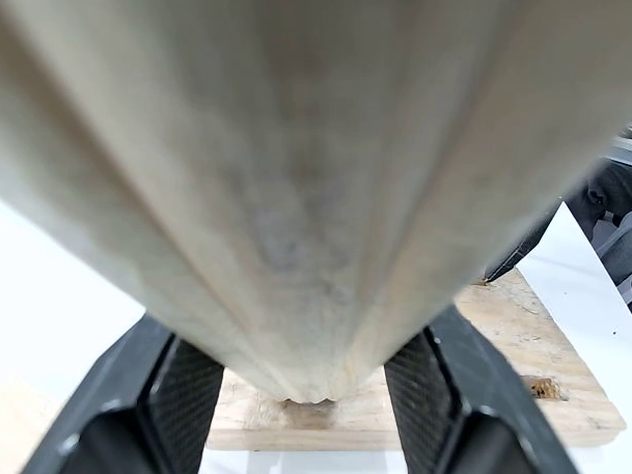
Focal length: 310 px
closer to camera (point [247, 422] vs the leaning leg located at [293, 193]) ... The leaning leg located at [293, 193]
